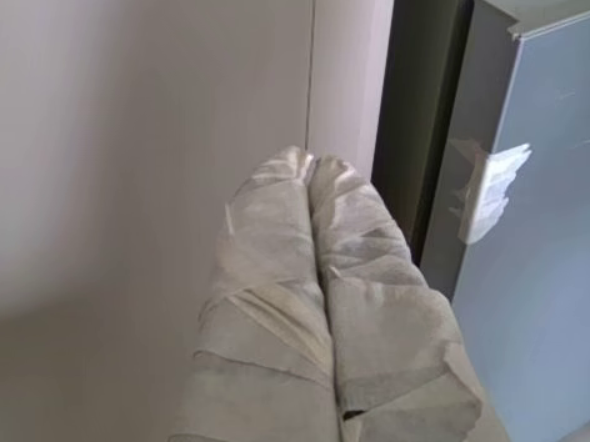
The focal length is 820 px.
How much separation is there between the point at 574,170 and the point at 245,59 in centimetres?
30.8

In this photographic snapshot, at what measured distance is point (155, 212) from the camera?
57.0 cm

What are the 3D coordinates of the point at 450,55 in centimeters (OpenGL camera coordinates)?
(10.9, 11.9, -60.2)

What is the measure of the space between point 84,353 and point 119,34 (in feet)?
0.888

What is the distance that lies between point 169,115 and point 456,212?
0.841 ft

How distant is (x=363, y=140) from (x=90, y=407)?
0.313 m

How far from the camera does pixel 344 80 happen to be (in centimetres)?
59.9

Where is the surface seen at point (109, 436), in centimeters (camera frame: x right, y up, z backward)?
(-16.6, -19.0, -71.9)

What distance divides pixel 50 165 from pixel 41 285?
101 millimetres

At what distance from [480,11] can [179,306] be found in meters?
0.312

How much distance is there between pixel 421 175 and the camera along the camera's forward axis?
2.224ft

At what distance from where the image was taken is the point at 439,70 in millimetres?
615

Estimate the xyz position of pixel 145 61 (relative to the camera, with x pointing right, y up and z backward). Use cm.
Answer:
(-9.0, 9.5, -48.6)

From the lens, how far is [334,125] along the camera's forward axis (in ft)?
2.041

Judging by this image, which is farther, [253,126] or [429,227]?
[429,227]

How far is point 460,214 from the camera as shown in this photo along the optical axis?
0.660 metres

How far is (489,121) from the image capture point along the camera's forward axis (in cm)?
59.2

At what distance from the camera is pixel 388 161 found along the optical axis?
70.5cm

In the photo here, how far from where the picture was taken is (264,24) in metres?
0.520
